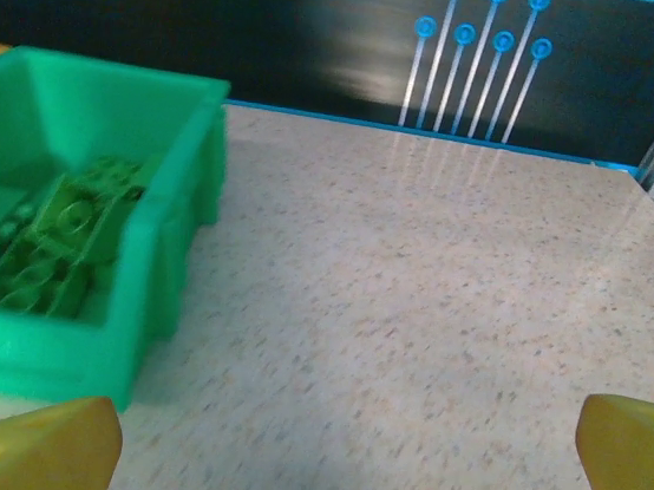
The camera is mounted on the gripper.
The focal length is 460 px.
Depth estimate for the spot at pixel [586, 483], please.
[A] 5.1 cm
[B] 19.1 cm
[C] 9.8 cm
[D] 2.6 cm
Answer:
B
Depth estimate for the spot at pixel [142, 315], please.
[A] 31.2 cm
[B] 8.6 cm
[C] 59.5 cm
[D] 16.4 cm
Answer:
D
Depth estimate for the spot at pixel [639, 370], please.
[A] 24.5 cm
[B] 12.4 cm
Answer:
A
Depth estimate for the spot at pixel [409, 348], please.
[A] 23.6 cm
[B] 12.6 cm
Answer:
A
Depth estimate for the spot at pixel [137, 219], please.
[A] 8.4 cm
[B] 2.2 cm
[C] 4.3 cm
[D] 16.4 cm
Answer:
D
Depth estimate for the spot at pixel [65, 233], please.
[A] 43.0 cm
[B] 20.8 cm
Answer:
B
